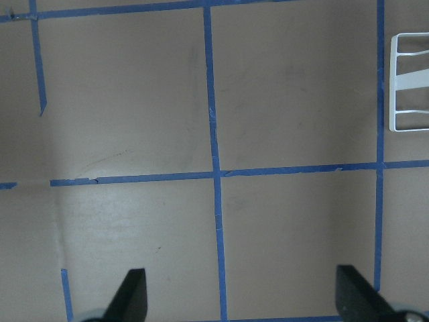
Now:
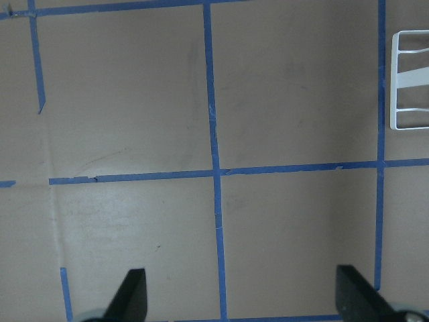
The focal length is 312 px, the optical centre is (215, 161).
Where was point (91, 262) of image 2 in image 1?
[92, 263]
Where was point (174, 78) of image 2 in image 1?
[175, 80]
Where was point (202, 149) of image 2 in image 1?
[203, 151]
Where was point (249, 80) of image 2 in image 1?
[249, 82]
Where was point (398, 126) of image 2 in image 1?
[397, 128]
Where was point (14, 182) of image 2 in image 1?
[15, 184]
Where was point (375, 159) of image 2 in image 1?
[375, 160]
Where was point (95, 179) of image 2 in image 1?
[96, 181]
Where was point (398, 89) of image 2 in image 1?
[397, 91]
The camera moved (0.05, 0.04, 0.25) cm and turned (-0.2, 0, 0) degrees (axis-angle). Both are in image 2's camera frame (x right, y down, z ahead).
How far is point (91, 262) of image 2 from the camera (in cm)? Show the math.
Match in image 1: (92, 263)
Lens distortion: small
Corrected for the turn = (92, 263) rotated by (0.2, 0, 0) degrees = (92, 262)
Parallax in x = 92 - 91 = 1 px, too small to triangulate
Depth by eye: about 48.3 cm
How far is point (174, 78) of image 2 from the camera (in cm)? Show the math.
Match in image 1: (175, 80)
Lens distortion: small
Corrected for the turn = (175, 80) rotated by (0.2, 0, 0) degrees = (175, 79)
Parallax in x = 175 - 174 = 1 px, too small to triangulate
Depth by eye: about 44.0 cm
